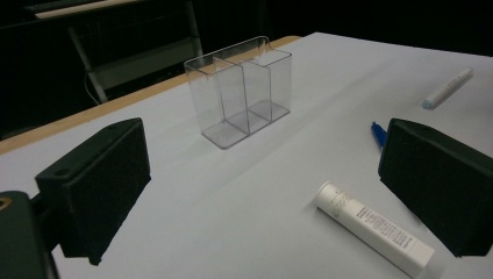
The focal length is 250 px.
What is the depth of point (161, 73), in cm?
208.5
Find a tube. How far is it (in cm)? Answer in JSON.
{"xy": [372, 229], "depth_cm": 19.0}
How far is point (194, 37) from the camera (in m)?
1.82
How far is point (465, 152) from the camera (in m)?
0.07
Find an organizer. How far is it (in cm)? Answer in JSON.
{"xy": [241, 97], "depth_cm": 29.8}
